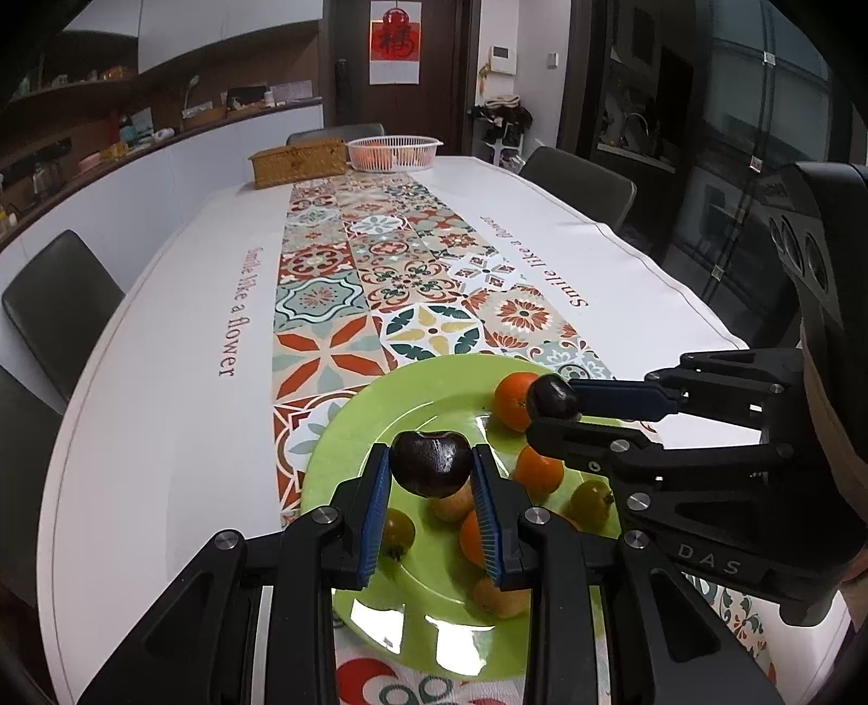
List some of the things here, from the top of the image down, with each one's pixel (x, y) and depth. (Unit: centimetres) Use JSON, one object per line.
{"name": "dark gray chair", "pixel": [348, 133], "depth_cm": 92.8}
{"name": "white plastic basket", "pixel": [387, 153], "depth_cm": 71.2}
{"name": "brown wicker basket", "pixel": [280, 165], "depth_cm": 69.0}
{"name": "dark gray chair", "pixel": [604, 195], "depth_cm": 56.6}
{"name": "orange fruit", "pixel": [509, 406], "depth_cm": 21.1}
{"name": "green cherry tomato", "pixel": [590, 505], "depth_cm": 16.6}
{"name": "green cherry tomato", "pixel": [399, 535], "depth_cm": 15.6}
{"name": "orange fruit", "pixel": [470, 538], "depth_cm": 15.0}
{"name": "green plate", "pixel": [419, 610], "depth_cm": 13.9}

